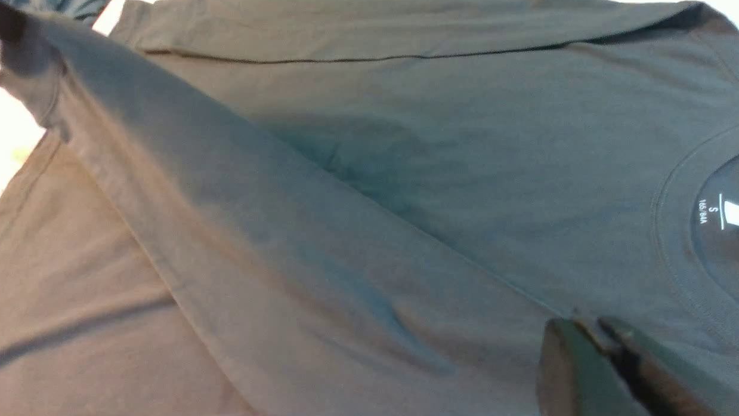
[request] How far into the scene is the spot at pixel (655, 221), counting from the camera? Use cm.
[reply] 37
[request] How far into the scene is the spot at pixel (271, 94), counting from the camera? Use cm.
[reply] 54
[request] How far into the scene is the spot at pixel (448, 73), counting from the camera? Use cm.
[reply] 50
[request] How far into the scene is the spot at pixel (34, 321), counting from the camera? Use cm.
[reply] 45
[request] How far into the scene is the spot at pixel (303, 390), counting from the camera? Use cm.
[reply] 36
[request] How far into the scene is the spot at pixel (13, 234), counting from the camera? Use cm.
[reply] 51
